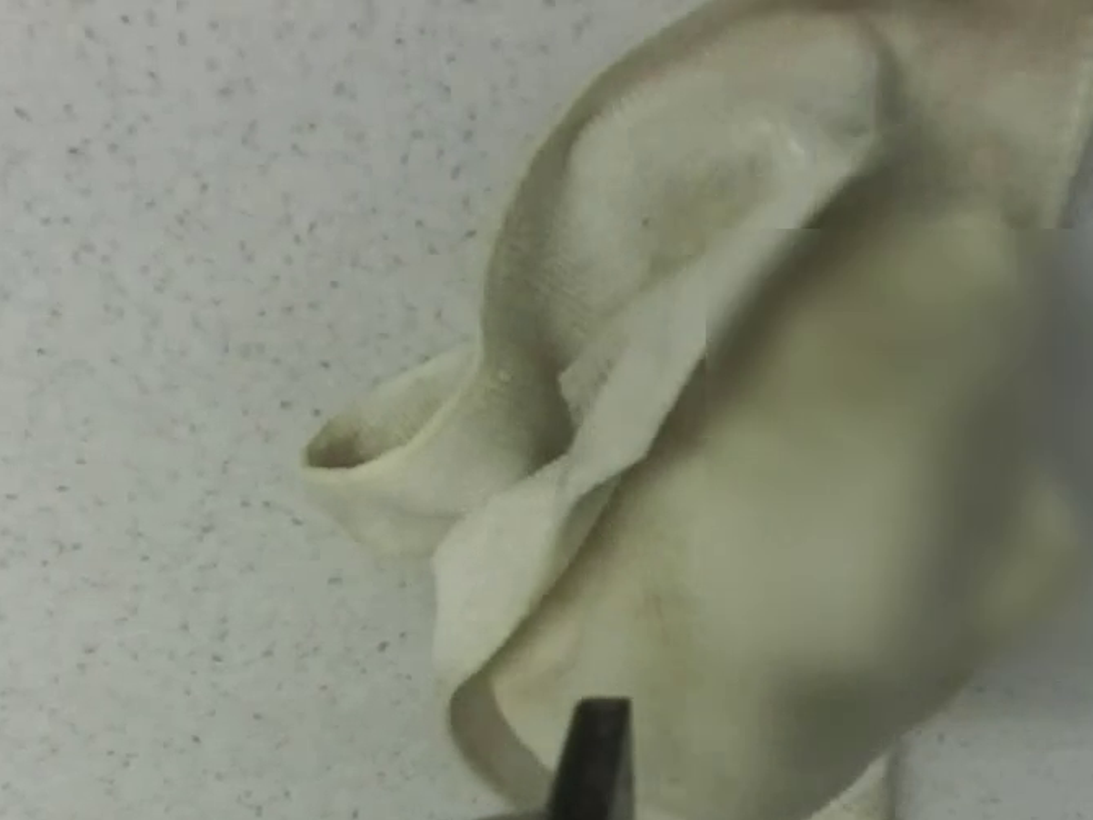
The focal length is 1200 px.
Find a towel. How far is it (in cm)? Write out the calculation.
Position in the image: (716, 485)
Endpoints: (516, 188), (1070, 574)
Span in the image = √((1070 − 516)² + (574 − 188)²) = 675 px
Physical span ≈ 13.3 cm
Distance from the camera = focal length × physical span / span in the image = 1200 × 13.3 / 675 = 23.6 cm
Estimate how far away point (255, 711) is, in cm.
29.0
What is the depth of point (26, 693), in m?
0.278
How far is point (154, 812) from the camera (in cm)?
30.2
